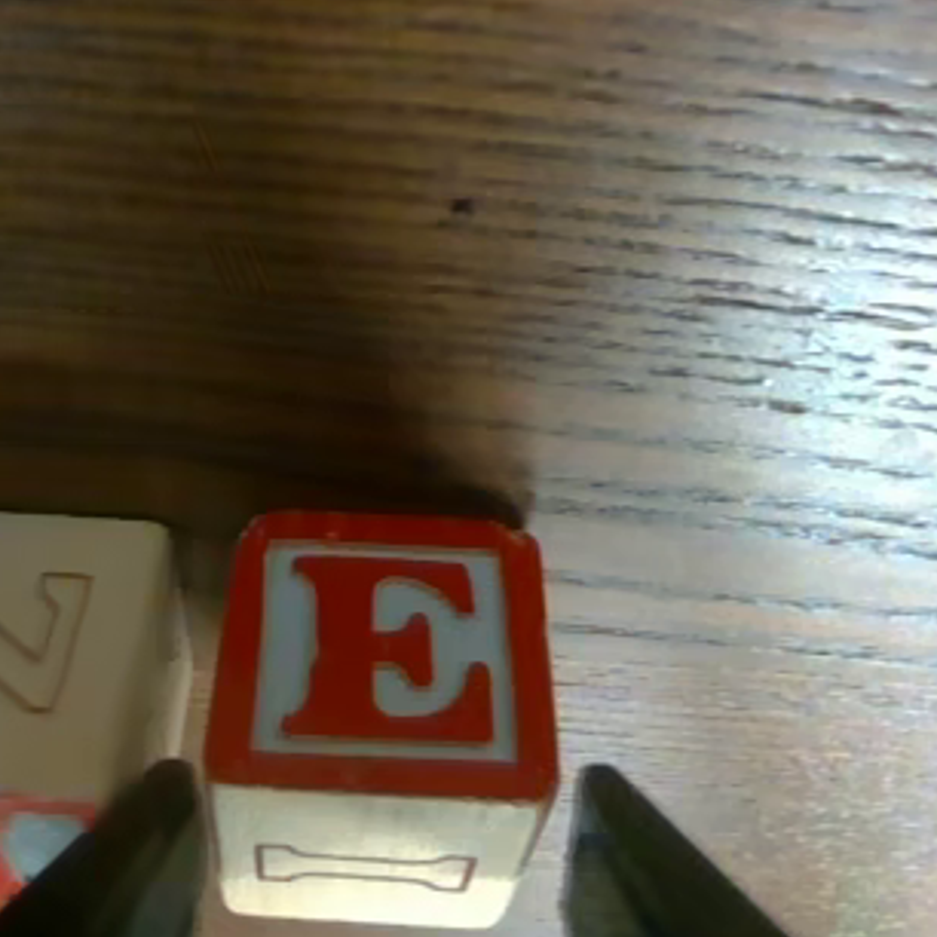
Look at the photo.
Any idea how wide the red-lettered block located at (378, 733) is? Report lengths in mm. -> roughly 29 mm
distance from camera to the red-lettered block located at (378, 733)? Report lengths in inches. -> roughly 3.3 in
